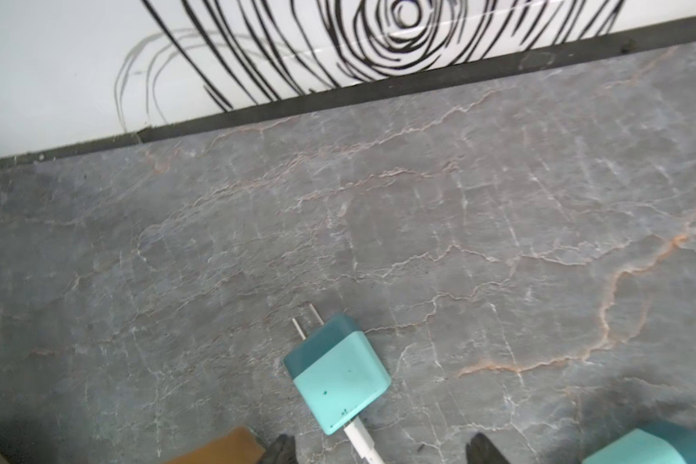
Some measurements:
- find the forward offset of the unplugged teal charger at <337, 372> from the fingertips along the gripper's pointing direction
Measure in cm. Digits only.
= 5.3
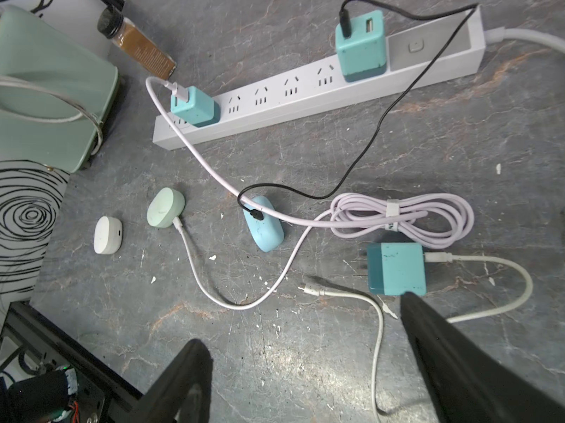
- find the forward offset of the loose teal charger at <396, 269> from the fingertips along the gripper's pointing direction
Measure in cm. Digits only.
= 10.4
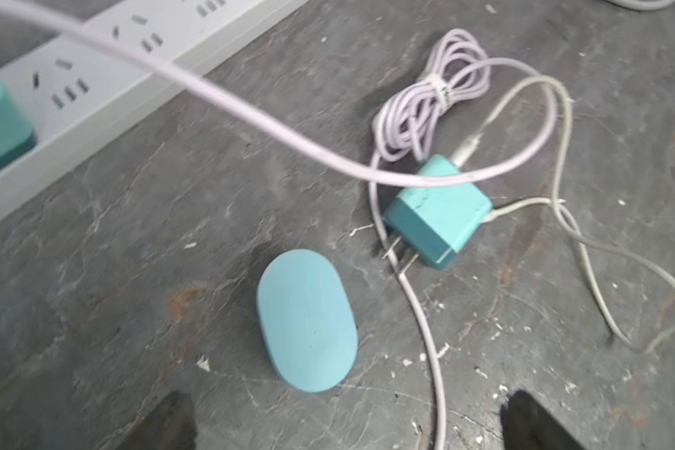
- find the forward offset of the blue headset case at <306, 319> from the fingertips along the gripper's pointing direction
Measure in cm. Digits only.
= 8.1
